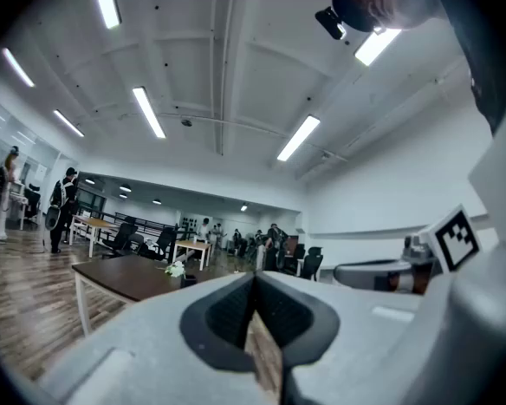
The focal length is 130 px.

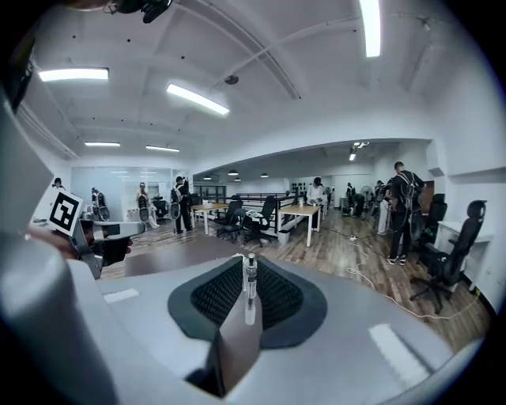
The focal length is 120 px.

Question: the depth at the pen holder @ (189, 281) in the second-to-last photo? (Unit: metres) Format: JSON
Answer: {"value_m": 0.72}

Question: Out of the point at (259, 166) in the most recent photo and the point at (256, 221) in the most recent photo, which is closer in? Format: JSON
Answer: {"value": "point at (256, 221) in the most recent photo"}

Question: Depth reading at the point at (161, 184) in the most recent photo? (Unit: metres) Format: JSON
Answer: {"value_m": 4.72}

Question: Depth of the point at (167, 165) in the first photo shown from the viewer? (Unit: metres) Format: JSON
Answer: {"value_m": 3.40}

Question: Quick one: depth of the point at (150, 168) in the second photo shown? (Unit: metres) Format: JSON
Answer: {"value_m": 4.26}

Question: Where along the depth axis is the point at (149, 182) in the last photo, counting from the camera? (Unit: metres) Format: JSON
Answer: {"value_m": 4.31}

